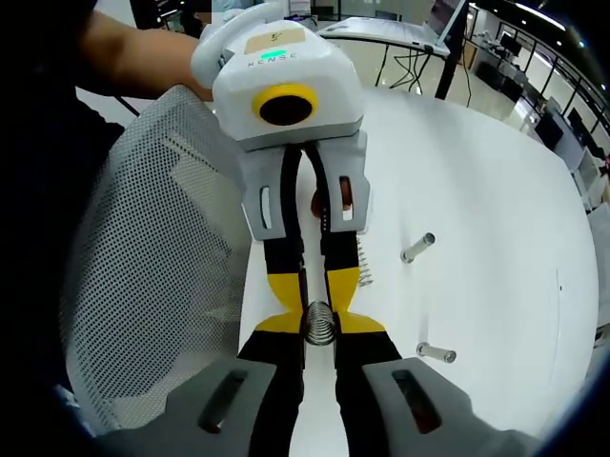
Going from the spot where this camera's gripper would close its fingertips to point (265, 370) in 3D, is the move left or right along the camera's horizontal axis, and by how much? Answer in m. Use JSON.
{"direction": "left", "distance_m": 0.019}

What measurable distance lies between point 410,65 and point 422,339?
1.324 m

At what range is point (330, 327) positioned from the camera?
0.100m

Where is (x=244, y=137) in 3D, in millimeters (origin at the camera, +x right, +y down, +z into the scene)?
(-36, -46, 95)

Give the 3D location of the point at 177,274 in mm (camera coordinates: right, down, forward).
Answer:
(-148, 55, 181)

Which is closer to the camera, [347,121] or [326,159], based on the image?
[347,121]

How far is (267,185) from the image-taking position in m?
0.120

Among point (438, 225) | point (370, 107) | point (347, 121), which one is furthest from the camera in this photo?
point (370, 107)

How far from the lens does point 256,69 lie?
52mm

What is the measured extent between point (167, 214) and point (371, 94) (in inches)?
17.17

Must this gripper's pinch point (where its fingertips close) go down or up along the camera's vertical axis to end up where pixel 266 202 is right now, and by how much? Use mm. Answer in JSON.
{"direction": "up", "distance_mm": 76}

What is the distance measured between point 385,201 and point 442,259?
0.339 ft

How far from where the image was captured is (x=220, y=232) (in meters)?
0.250

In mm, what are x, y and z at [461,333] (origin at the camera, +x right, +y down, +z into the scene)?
(174, 127, 160)

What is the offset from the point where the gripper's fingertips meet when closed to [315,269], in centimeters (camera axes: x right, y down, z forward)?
(0.0, -1.4, 8.6)

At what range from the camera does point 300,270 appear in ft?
0.410

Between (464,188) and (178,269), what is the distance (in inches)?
15.88

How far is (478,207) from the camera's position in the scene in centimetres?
23.0

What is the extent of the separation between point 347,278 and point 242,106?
0.350 ft

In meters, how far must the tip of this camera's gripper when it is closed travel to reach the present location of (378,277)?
0.102

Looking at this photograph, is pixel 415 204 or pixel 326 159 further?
pixel 415 204

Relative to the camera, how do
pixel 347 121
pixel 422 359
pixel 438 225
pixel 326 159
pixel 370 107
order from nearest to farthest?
pixel 347 121
pixel 326 159
pixel 422 359
pixel 438 225
pixel 370 107

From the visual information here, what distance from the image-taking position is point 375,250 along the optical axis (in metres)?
0.216

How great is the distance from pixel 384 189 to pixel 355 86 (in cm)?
19.9

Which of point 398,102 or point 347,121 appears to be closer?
point 347,121

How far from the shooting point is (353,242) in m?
0.119

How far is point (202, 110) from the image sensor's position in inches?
7.03
